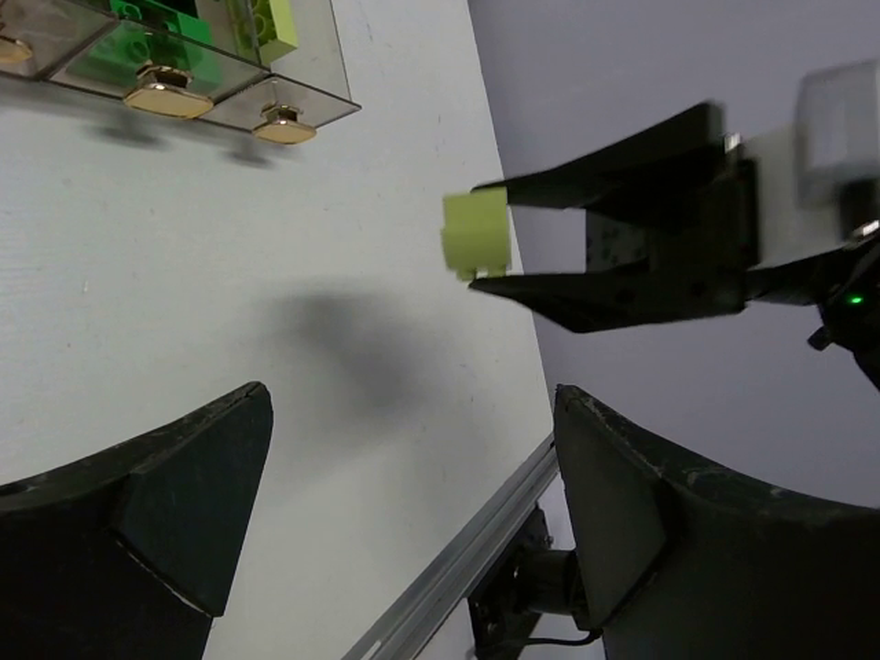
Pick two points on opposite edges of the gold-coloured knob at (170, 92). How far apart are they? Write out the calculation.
Physical size ≈ 3.4 cm
Opposite edges: (138, 84), (212, 103)
Apparent size = √((212 − 138)² + (103 − 84)²) = 76 px
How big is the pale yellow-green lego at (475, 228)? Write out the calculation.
Physical size ≈ 4.1 cm
Opposite edges: (472, 193), (479, 274)
Apparent size = √((479 − 472)² + (274 − 193)²) = 81 px
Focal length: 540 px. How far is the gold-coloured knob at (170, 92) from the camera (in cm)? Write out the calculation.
Depth = focal length × physical size / apparent size = 540 × 3.4 / 76 = 24.2 cm
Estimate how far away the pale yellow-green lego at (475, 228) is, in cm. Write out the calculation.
Depth = focal length × physical size / apparent size = 540 × 4.1 / 81 = 27.3 cm
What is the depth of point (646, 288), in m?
0.253
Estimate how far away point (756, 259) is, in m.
0.240
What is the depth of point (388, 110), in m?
0.502
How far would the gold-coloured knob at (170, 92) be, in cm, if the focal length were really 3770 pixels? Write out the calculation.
Depth = focal length × physical size / apparent size = 3770 × 3.4 / 76 = 168.7 cm
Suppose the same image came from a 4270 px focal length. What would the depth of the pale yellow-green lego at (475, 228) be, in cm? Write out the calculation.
Depth = focal length × physical size / apparent size = 4270 × 4.1 / 81 = 216.1 cm
